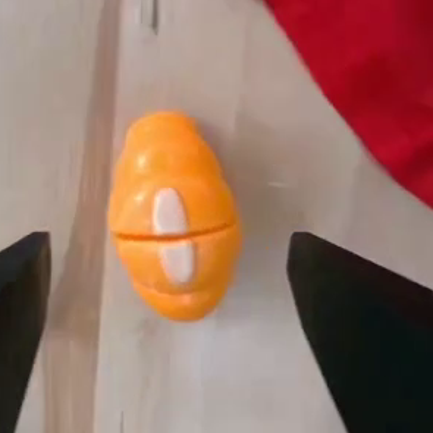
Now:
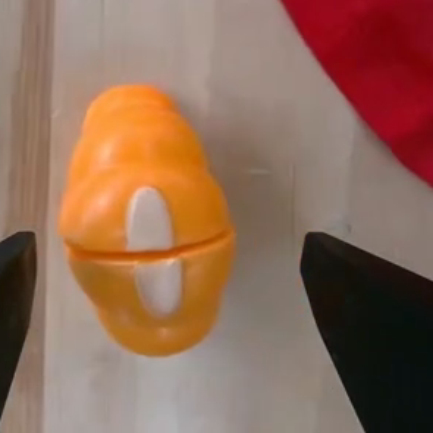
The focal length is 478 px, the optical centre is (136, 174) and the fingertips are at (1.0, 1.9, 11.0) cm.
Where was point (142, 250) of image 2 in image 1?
[164, 234]
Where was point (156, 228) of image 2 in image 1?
[174, 218]
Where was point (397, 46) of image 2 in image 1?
[389, 88]
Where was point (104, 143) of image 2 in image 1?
[140, 154]
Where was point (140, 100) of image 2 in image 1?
[169, 123]
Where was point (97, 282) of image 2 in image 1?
[133, 258]
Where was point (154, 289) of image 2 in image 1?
[174, 264]
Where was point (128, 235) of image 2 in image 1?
[154, 223]
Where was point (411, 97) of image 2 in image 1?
[404, 130]
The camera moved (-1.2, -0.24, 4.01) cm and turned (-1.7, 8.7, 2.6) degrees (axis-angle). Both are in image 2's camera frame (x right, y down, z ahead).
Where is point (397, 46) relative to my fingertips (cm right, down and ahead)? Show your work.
In image 1: (389, 88)
Lens distortion: small
Without the rotation = (389, 88) rotated by (1.7, -8.7, -2.6) degrees = (299, 70)
Disparity in x = 299 − 397 = -98 px
Pixels from centre = 299 − 136 = 163 px
Depth = (focal length × move right − pixels from centre × move ahead) / disparity = (478 × (-1.2) − 163 × 4.01) / (-98) = (-573.6 − 653.63) / (-98) = -1227.23 / (-98) = 12.5 cm
Right of the camera = (x − centre x) × depth / focal length = (397 − 136) × 12.5 / 478 = 6.8 cm
Down from the camera = (y − centre y) × depth / focal length = (46 − 174) × 12.5 / 478 = -3.3 cm
From the fingertips = (right, down, depth) − fingertips = (6.8, -3.3, 12.5) − (1.0, 1.9, 11.0) = (5.8, -5.2, 1.5) cm
Would the fingertips close on that exact spot? no
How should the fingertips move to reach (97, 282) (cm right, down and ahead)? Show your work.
In image 1: (133, 258)
Lens distortion: small
Without the rotation = (133, 258) rotated by (1.7, -8.7, -2.6) degrees = (64, 246)
Disparity in y = 246 − 282 = -36 px
Pixels from centre = 246 − 174 = 72 px
Depth = (focal length × move down − pixels from centre × move ahead) / disparity = (478 × (-0.24) − 72 × 4.01) / (-36) = (-114.72 − 288.72) / (-36) = -403.44 / (-36) = 11.2 cm
Right of the camera = (x − centre x) × depth / focal length = (97 − 136) × 11.2 / 478 = -0.9 cm
Down from the camera = (y − centre y) × depth / focal length = (282 − 174) × 11.2 / 478 = 2.5 cm
From the fingertips = (right, down, depth) − fingertips = (-0.9, 2.5, 11.2) − (1.0, 1.9, 11.0) = (-1.9, 0.6, 0.2) cm
Would the fingertips close on that exact spot? yes
